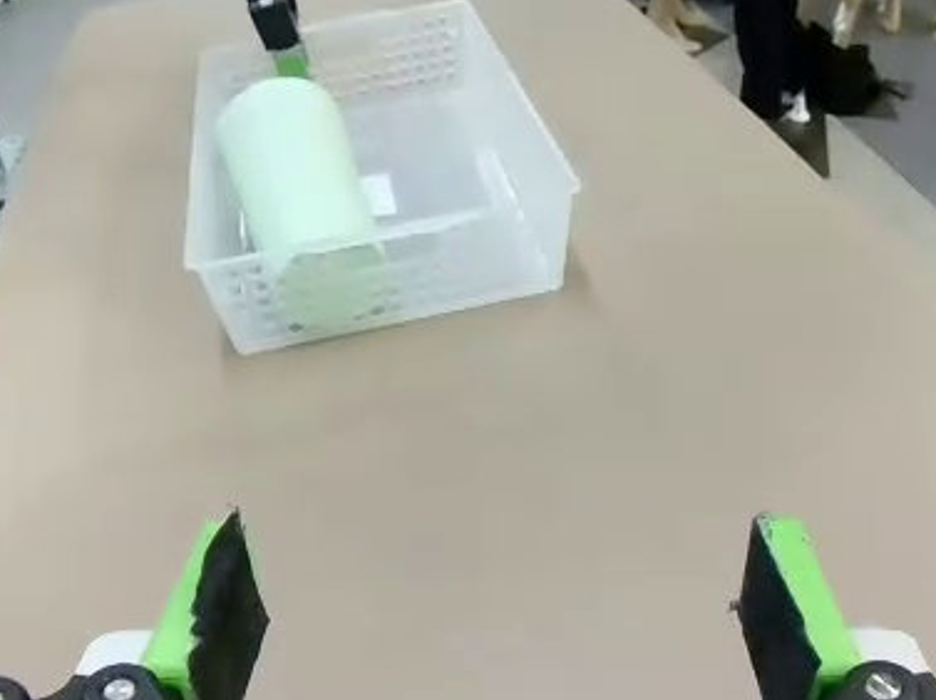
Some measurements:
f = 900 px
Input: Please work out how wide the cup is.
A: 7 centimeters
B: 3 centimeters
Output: A
